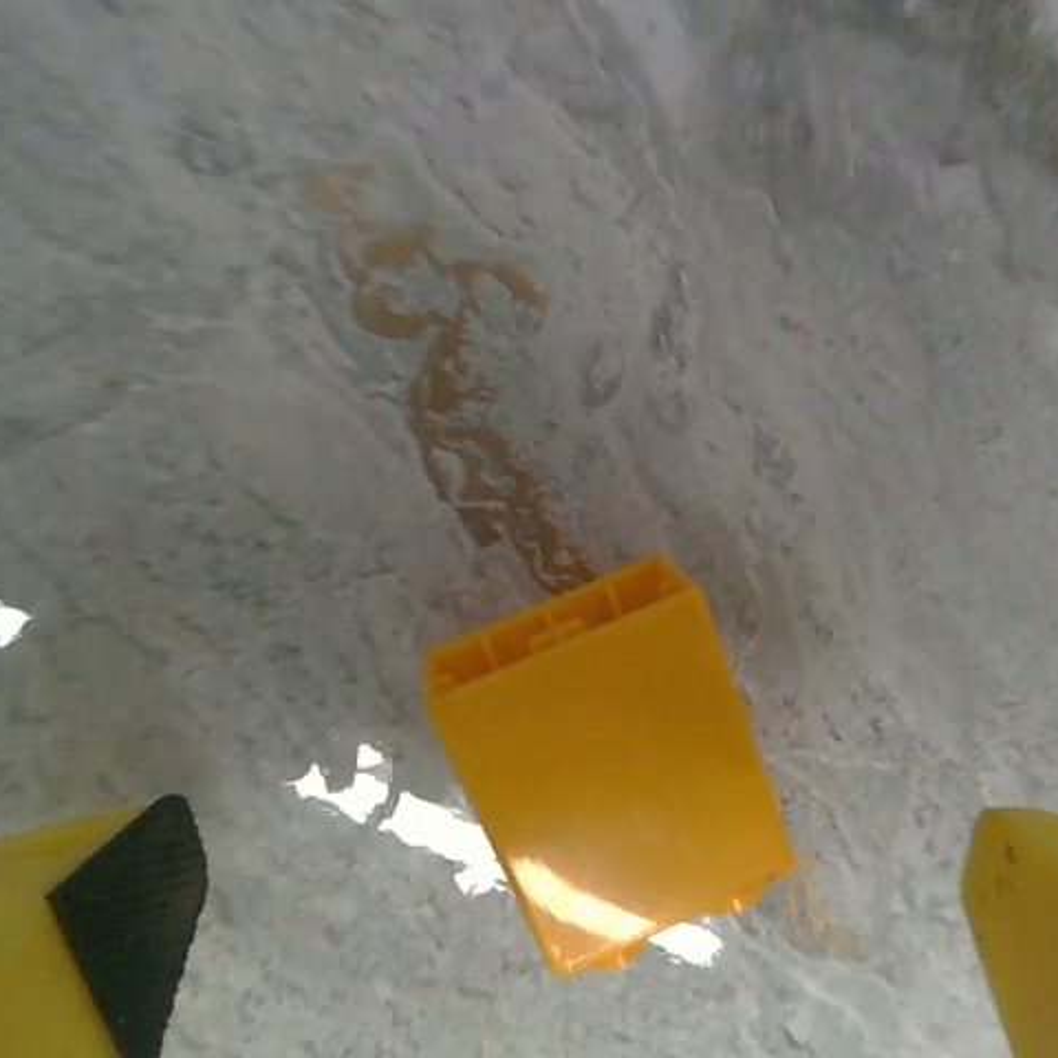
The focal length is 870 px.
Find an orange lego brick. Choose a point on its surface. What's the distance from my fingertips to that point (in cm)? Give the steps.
Where the fingertips would meet: at (574, 855), depth ≈ 9.3 cm
Orange lego brick: at (591, 726), depth ≈ 9.3 cm
Ahead = object depth − fingertip depth = 9.3 − 9.3 = 0.0 cm
Right of the fingertips ≈ 0.2 cm
Down from the fingertips ≈ -1.4 cm
Total distance = √(ahead² + right² + down²) = √(0.0² + 0.2² + (-1.4)²) = 1.4 cm
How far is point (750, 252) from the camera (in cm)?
10.0
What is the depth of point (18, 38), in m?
0.083
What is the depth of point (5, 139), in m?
0.085
